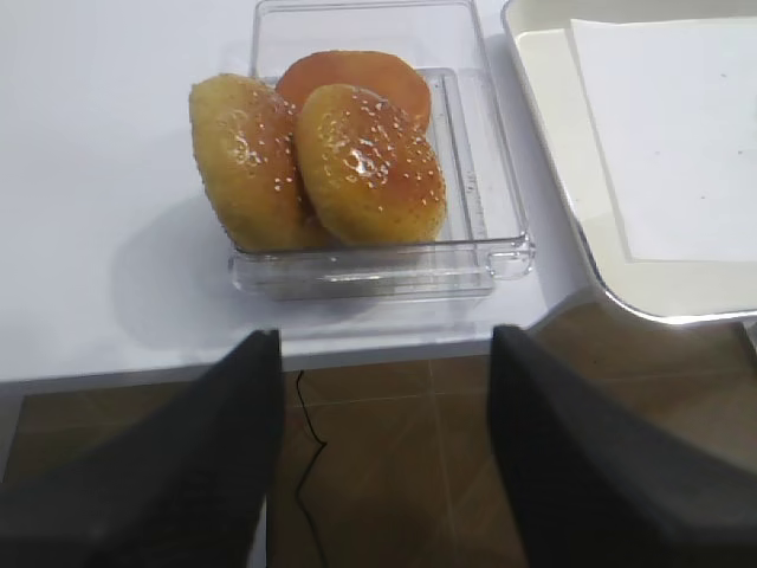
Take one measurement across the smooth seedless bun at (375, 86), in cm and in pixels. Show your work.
Real size ~ 8.8 cm
Opposite edges: (287, 70), (428, 96)
Size in the image = sqrt((428 - 287)**2 + (96 - 70)**2) = 143 px
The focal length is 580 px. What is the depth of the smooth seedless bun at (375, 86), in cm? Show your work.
Depth = focal length * real size / size in the image = 580 * 8.8 / 143 = 35.7 cm
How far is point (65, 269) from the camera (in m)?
0.311
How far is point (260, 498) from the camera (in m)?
0.105
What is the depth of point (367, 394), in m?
1.185
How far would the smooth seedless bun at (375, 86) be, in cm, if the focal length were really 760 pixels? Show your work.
Depth = focal length * real size / size in the image = 760 * 8.8 / 143 = 46.8 cm
